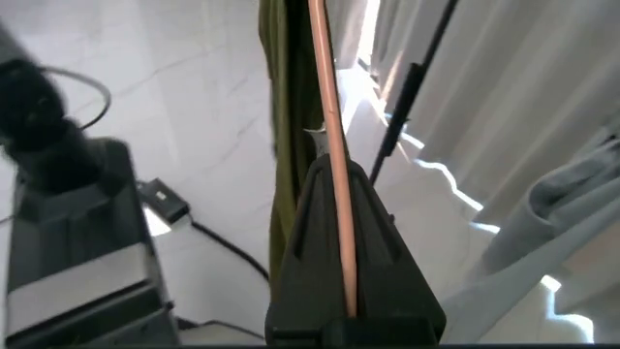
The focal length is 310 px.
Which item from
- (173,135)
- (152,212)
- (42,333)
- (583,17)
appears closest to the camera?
(42,333)

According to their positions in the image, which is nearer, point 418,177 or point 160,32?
point 418,177

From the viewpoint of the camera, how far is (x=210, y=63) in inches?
78.18

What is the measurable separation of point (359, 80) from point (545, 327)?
1.59 metres

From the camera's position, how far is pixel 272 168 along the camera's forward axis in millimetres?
1469

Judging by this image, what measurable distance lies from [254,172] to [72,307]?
3.658ft

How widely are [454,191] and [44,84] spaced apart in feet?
5.04

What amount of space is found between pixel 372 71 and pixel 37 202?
1927 millimetres

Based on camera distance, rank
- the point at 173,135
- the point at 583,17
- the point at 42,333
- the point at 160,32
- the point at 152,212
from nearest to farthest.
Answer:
the point at 42,333 → the point at 583,17 → the point at 152,212 → the point at 173,135 → the point at 160,32

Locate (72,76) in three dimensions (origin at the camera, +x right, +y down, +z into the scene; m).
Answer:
(-1.361, -0.561, 1.767)

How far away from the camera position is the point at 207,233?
1.21 meters

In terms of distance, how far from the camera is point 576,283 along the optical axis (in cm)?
110.9

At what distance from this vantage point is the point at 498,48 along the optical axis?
3.839 feet

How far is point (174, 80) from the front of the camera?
1.83 meters

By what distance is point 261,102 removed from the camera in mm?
1780

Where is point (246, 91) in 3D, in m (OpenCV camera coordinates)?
(-0.366, -0.483, 1.834)

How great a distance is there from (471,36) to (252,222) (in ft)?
3.80

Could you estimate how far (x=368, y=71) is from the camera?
6.768 feet

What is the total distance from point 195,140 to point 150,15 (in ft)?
4.75

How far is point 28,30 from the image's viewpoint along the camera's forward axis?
6.748 feet

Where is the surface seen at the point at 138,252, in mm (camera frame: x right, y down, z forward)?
(-208, 96, 377)

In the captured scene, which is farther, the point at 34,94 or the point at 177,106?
the point at 177,106

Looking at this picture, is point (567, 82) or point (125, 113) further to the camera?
point (125, 113)
